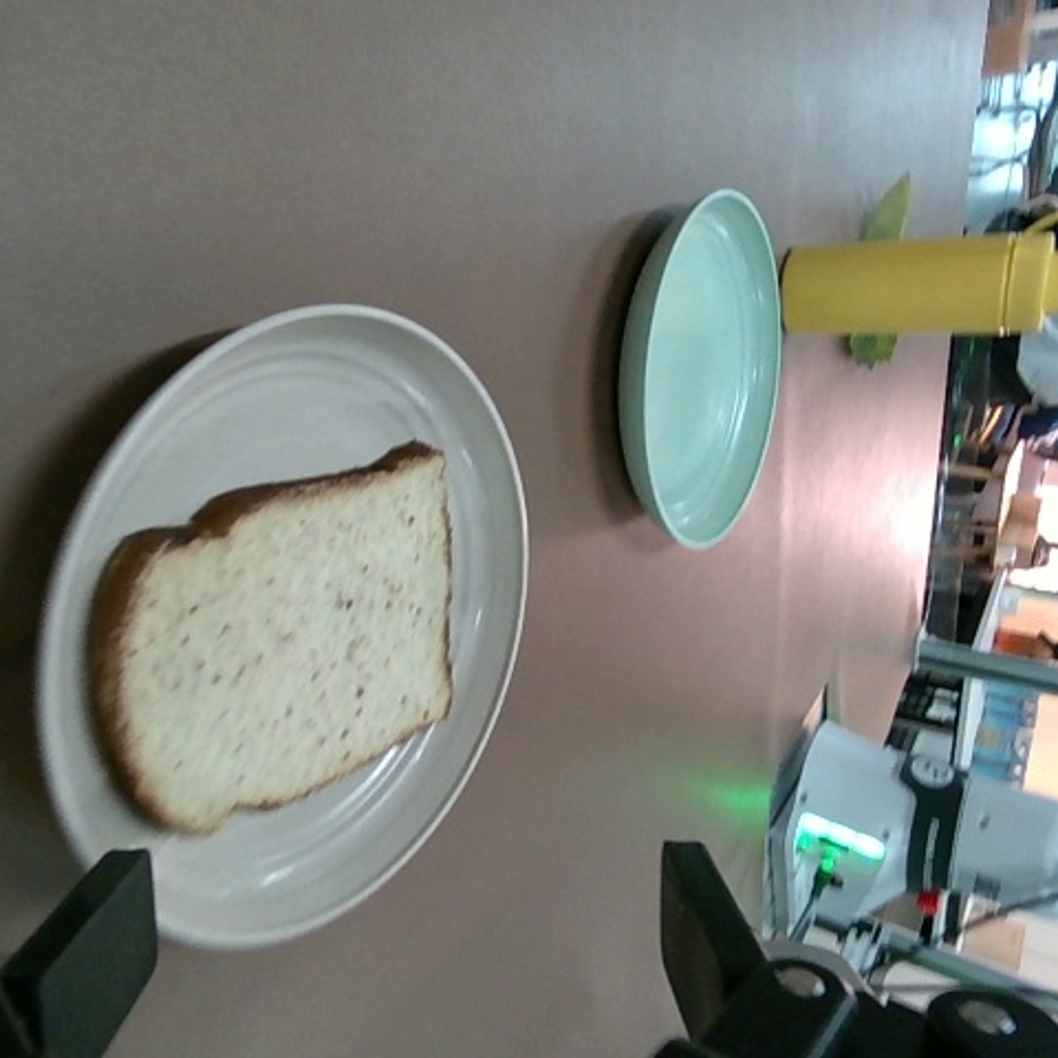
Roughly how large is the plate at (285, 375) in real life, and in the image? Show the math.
Actual size ~ 19.1 cm
Edges: (169, 942), (391, 314)
Size in pixels = sqrt((391 - 169)**2 + (942 - 314)**2) = 666 px
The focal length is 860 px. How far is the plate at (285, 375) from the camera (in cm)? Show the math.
Depth = focal length * actual size / size in pixels = 860 * 19.1 / 666 = 24.7 cm
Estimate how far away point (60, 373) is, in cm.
21.2
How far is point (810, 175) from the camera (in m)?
0.65
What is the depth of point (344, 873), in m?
0.30
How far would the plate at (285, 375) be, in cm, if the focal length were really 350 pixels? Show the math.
Depth = focal length * actual size / size in pixels = 350 * 19.1 / 666 = 10.0 cm
